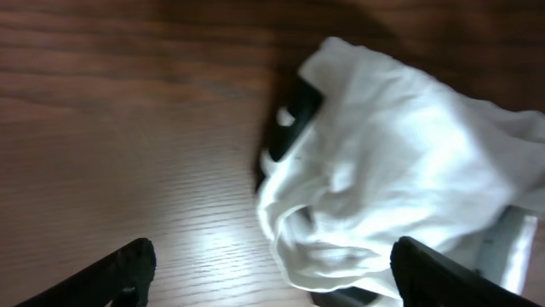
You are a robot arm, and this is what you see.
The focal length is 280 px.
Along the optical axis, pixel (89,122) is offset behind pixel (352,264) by 2.6 centimetres.
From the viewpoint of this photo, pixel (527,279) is 29.1 centimetres away.
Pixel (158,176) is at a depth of 19.0 centimetres.
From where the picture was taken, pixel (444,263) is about 7.2 centimetres away.
